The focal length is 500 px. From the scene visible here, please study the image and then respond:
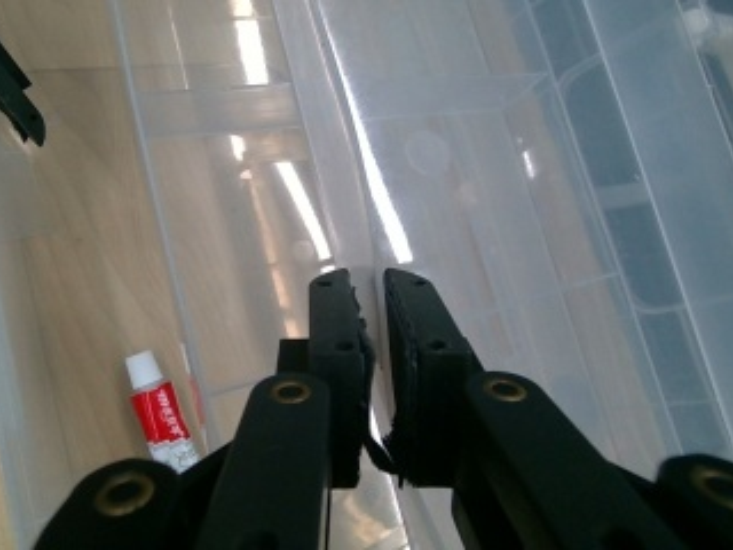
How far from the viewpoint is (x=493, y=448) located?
0.211 feet

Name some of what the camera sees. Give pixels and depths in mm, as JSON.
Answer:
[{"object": "tube", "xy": [161, 413], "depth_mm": 230}]

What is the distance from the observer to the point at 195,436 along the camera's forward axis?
0.831 ft

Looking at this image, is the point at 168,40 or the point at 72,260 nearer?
the point at 72,260

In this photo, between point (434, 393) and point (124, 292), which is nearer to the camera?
point (434, 393)

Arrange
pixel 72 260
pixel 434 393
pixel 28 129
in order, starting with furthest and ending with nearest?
pixel 72 260, pixel 28 129, pixel 434 393

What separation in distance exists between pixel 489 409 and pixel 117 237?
244 mm

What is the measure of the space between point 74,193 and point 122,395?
110 mm

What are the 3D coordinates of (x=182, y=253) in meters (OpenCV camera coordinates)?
(-0.103, -0.012, 0.270)

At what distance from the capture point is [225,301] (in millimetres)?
274

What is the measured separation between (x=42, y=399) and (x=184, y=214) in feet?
0.39

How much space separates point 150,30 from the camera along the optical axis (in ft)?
0.95

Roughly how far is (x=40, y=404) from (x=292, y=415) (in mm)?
222

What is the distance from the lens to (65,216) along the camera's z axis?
248 millimetres

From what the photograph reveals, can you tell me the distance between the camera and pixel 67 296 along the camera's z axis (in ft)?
0.79

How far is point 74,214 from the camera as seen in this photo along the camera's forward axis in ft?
0.82

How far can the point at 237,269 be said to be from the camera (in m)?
0.28

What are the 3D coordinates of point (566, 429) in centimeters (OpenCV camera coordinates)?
(2.5, 2.0, 6.5)
